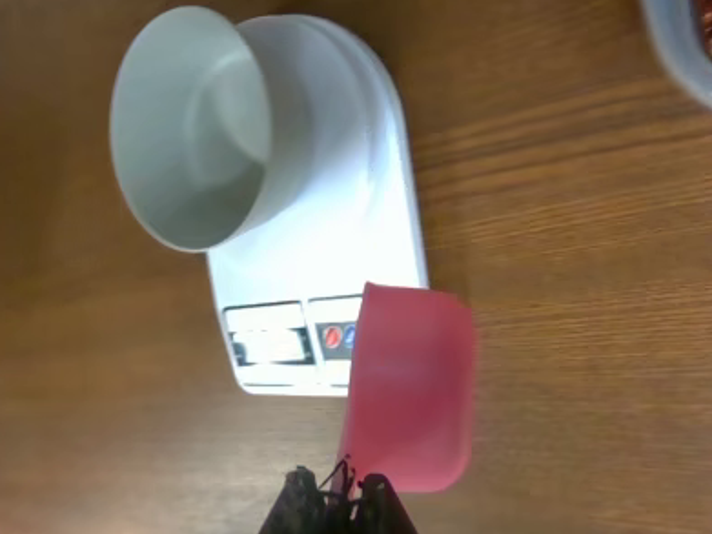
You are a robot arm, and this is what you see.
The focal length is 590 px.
Determine whether the point at (x=217, y=35) is positioned at a distance of less than 70 centimetres from the camera. Write 1 for yes and 0 for no. 1
What's the distance between the point at (x=46, y=294) and the point at (x=217, y=35)? (in cm) Round it. Write numbers in words. thirty-six centimetres
What is the distance between the camera and the point at (x=572, y=520)? (in cm) Round it. Write numbers in words. thirty centimetres
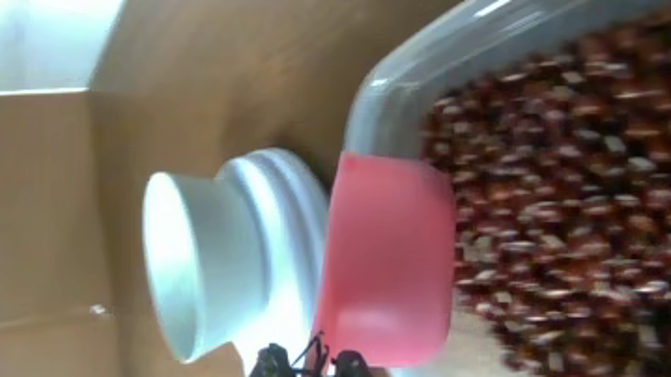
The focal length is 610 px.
Determine whether the point at (x=524, y=144) is positioned at a distance of less than 33 centimetres from the camera. Write 1 for yes and 0 for no. 1
What's the distance between the point at (x=81, y=286) and the point at (x=458, y=71)? (in cm) Round it. Write numbers in words. one hundred eight centimetres
What is the distance between the camera and the point at (x=81, y=286)? (in cm) Round it. Write numbers in words. one hundred eleven centimetres
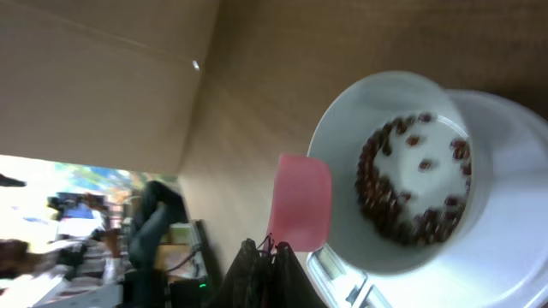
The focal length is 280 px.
Determine whether the point at (x=119, y=118) is positioned at a distance of less than 60 centimetres from the camera. Write 1 for yes and 0 for no. 0
What's the distance between the point at (x=314, y=40) and the point at (x=275, y=40)? (in cm) Round it. Write numbers in words. twelve centimetres
What is the distance between the camera and the point at (x=304, y=138)? (in cm) Round it. Write numbers in words. thirty-eight centimetres
